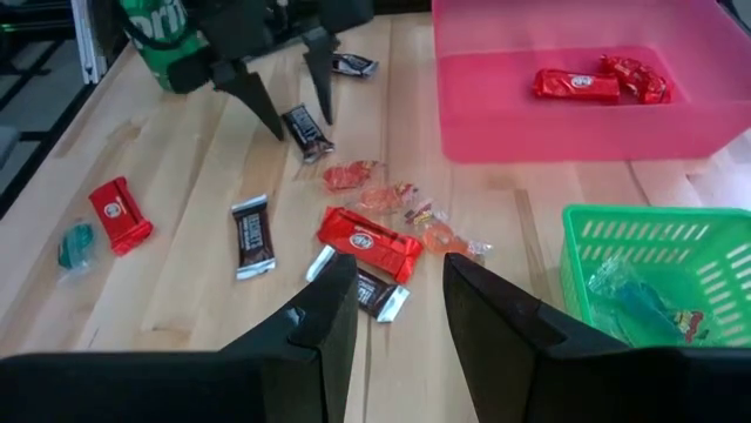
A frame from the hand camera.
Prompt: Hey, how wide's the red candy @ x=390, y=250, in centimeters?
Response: 3.0

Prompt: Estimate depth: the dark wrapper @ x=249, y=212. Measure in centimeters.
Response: 33.8

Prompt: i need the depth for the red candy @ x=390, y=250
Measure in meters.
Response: 0.290

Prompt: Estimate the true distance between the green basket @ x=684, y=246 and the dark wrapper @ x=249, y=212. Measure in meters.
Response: 0.330

